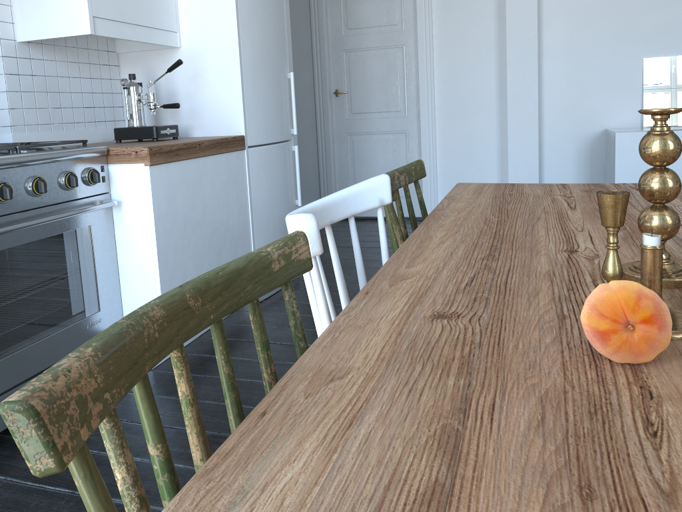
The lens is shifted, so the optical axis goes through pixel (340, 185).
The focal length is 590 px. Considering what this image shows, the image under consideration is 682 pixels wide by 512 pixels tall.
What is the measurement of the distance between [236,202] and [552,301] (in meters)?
2.21

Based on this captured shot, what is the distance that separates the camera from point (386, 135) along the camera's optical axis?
5.08 meters

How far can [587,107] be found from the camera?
177 inches

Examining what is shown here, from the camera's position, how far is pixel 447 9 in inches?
186

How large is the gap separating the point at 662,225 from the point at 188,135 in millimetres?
2549

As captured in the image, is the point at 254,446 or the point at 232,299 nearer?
the point at 254,446

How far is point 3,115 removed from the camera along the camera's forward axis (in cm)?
244

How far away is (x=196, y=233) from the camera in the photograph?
251cm

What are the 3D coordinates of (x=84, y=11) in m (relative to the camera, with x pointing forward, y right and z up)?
(2.35, -1.03, 0.70)

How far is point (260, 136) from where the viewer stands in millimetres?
3059

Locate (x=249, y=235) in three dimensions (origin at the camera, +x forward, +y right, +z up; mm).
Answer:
(2973, -464, -251)

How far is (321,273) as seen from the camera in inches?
40.9

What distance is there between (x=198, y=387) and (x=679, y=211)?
1.67 m

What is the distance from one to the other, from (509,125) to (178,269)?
2994mm

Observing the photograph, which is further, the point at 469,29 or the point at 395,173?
the point at 469,29

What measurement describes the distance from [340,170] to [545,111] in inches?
70.6

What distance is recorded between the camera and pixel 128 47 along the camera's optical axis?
3037mm

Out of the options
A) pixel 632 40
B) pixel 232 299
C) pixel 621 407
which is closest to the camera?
pixel 621 407

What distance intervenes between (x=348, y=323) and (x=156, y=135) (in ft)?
7.12

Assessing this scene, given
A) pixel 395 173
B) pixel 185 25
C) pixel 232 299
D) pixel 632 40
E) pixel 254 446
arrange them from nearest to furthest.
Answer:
pixel 254 446 < pixel 232 299 < pixel 395 173 < pixel 185 25 < pixel 632 40

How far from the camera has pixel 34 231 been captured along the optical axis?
1.92m

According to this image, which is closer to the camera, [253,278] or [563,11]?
[253,278]

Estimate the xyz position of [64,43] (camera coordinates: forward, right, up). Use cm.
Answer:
(273, -128, 66)
